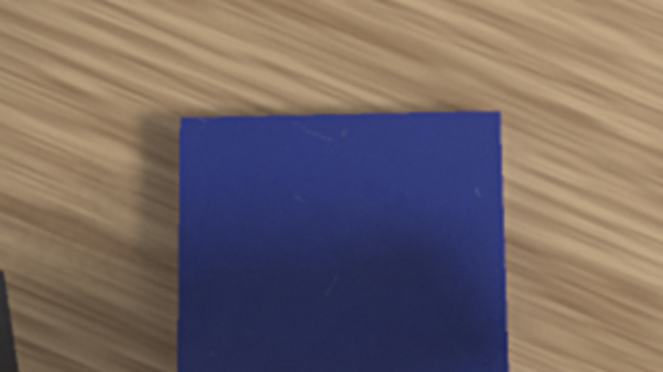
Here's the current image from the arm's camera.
**How far forward until the jaws are level with the tile at <342, 277>?
A: 4.1 centimetres B: 2.0 centimetres**
B

**How far ahead along the tool axis is the spot at pixel <316, 283> from the TCP?**
1.9 centimetres.

